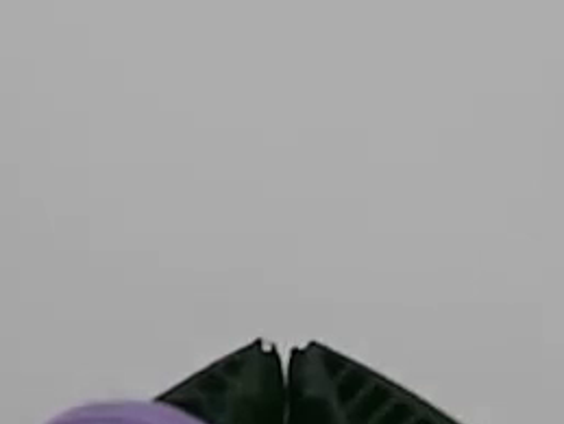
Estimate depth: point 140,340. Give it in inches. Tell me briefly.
About 14.5 inches from the camera.
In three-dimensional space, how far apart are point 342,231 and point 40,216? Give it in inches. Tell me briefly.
My estimate is 4.5 inches.
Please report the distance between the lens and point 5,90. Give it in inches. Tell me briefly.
It's about 14.5 inches away.
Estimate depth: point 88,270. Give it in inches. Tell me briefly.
It's about 14.6 inches away.
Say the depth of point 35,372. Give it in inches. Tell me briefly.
Around 15.0 inches.
